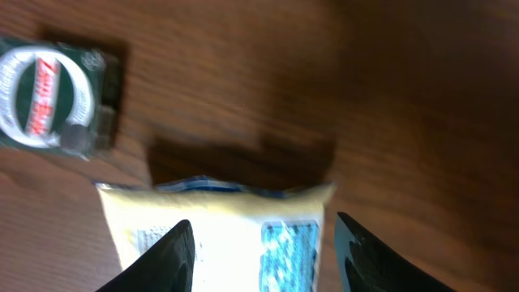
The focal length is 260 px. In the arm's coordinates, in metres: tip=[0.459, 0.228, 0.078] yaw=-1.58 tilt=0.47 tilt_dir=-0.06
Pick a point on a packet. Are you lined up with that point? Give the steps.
Packet: at (251, 220)
Going straight down, the gripper lands at: (254, 216)
Gap right in the image ≈ -0.001 m
Gap up in the image ≈ -0.002 m
Image right, in the arm's axes = (cos(yaw), sin(yaw)) = (cos(-1.58), sin(-1.58)) = (-0.009, -1.000)
Image up, in the arm's axes = (-sin(yaw), cos(yaw)) = (1.000, -0.009)
Move = gap right × image right + gap up × image up = -0.001 × (-0.009, -1.000) + (-0.002) × (1.000, -0.009) = (-0.002, 0.001) m
New position = tip + move = (0.459, 0.228) + (-0.002, 0.001) = (0.457, 0.229) m
Distance to move = √((-0.002)² + 0.001²) = 0.002 m
Lined up (within 0.02 m)? 0.002 < 0.02, so yes
